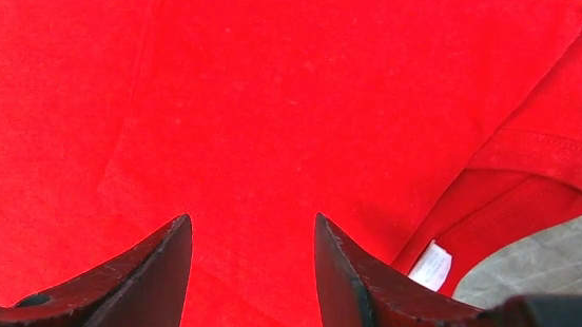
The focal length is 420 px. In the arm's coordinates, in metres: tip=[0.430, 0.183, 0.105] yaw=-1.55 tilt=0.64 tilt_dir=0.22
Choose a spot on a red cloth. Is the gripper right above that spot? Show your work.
Red cloth: pixel (251, 78)
Spot straight below the gripper: (280, 169)
Gap right in the picture ≈ -0.015 m
Gap up in the picture ≈ 0.049 m
Picture right, in the arm's axes = (cos(yaw), sin(yaw)) = (cos(-1.55), sin(-1.55)) = (0.021, -1.000)
Picture up, in the arm's axes = (-sin(yaw), cos(yaw)) = (1.000, 0.021)
Move = gap right × picture right + gap up × picture up = -0.015 × (0.021, -1.000) + 0.049 × (1.000, 0.021) = (0.049, 0.016) m
Target = tip + move = (0.430, 0.183) + (0.049, 0.016) = (0.479, 0.199) m
Distance to move = √(0.049² + 0.016²) = 0.052 m
Lined up (within 0.02 m)? 0.052 ≥ 0.02, so no
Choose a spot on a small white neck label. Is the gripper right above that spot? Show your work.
Small white neck label: pixel (431, 268)
Spot straight below the gripper: (280, 169)
Gap right in the picture ≈ 0.084 m
Gap up in the picture ≈ -0.050 m
Picture right, in the arm's axes = (cos(yaw), sin(yaw)) = (cos(-1.55), sin(-1.55)) = (0.021, -1.000)
Picture up, in the arm's axes = (-sin(yaw), cos(yaw)) = (1.000, 0.021)
Move = gap right × picture right + gap up × picture up = 0.084 × (0.021, -1.000) + (-0.050) × (1.000, 0.021) = (-0.048, -0.085) m
Target = tip + move = (0.430, 0.183) + (-0.048, -0.085) = (0.382, 0.098) m
Distance to move = √((-0.048)² + (-0.085)²) = 0.098 m
Lined up (within 0.02 m)? 0.098 ≥ 0.02, so no
